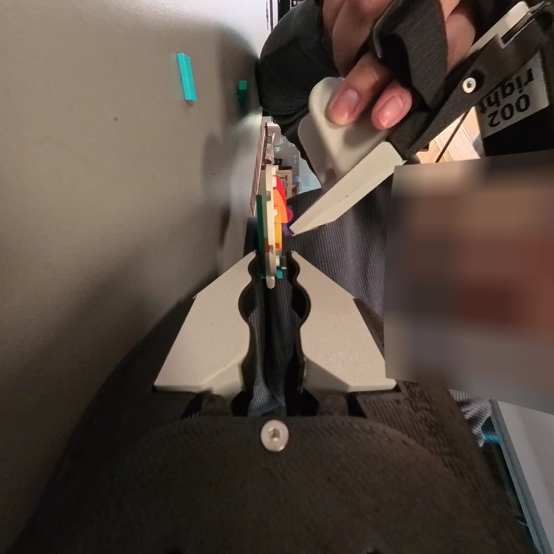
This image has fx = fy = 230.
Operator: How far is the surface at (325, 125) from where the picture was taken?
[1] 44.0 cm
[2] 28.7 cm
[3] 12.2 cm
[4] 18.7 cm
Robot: 3
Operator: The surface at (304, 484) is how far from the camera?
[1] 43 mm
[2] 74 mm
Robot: 1
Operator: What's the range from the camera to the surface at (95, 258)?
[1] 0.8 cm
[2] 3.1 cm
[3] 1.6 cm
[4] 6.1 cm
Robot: 4
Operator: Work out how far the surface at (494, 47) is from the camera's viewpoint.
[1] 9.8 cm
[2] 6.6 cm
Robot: 1
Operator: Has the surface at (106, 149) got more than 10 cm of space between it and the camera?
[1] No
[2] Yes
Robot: 1
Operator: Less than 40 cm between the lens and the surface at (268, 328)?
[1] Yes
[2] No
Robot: 1
